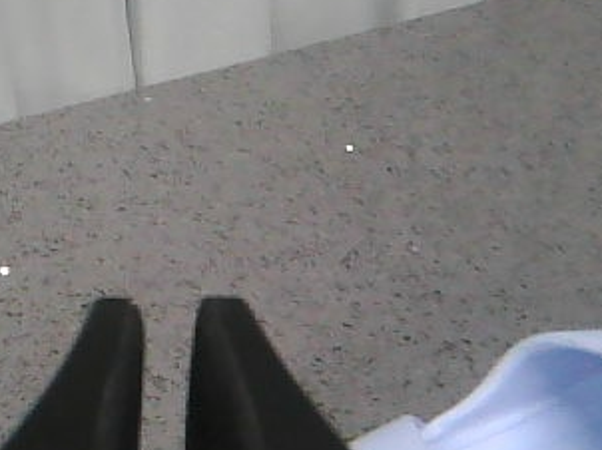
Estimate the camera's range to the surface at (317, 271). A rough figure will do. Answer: 46 centimetres.
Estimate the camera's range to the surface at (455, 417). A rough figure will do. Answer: 34 centimetres.
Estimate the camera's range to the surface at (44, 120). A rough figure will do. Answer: 55 centimetres.
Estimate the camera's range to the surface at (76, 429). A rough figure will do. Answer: 8 centimetres.
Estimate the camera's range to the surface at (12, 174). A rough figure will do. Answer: 50 centimetres.
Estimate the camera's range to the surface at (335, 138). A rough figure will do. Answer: 55 centimetres.
